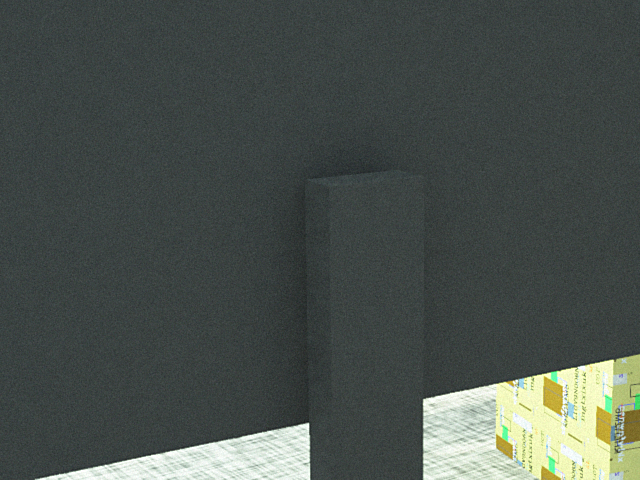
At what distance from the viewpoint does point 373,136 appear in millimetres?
646

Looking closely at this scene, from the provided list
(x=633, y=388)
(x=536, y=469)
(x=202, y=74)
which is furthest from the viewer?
(x=536, y=469)

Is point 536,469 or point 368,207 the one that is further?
point 536,469

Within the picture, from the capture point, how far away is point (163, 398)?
61.5 cm

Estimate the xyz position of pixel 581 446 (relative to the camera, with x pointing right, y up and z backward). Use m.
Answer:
(0.186, -0.147, -0.895)

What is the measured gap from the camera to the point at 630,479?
0.871 metres

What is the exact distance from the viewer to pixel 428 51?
25.72 inches

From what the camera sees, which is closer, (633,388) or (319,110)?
(319,110)

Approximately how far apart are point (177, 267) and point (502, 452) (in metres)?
0.483

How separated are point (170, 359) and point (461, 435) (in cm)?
48.7

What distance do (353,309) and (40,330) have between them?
0.505 feet

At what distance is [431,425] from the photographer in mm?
1073

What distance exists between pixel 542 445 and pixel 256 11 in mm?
478

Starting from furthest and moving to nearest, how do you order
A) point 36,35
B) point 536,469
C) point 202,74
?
point 536,469
point 202,74
point 36,35

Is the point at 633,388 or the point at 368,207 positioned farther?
the point at 633,388

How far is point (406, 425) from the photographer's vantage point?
0.657 metres

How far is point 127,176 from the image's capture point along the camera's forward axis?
586 millimetres

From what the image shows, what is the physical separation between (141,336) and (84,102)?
11.6 centimetres

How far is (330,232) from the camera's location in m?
0.613

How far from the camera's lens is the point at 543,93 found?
2.278 feet

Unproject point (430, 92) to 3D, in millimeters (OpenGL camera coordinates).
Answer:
(58, 77, -658)

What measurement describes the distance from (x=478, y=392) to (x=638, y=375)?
310 mm

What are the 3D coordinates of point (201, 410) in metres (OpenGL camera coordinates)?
(-0.059, -0.085, -0.627)
